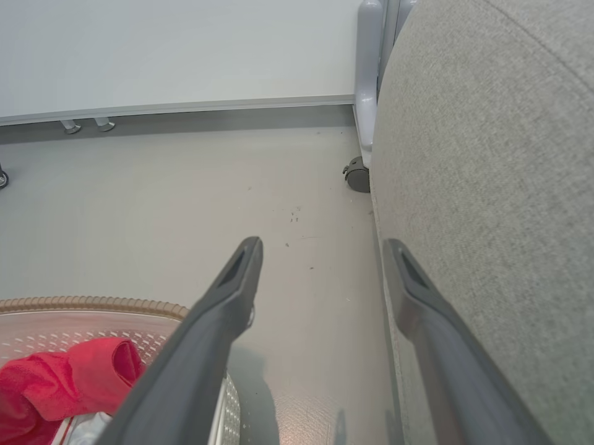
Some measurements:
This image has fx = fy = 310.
- How much distance separates the camera from the pale grey floor at 163,204? Give it in cm.
- 54.8 centimetres.
- How much distance separates the camera from the black caster at 356,175? Give it in cm.
- 50.7 centimetres.
- How much distance separates the camera from the grey post at 369,62? Give it in cm.
- 52.8 centimetres.
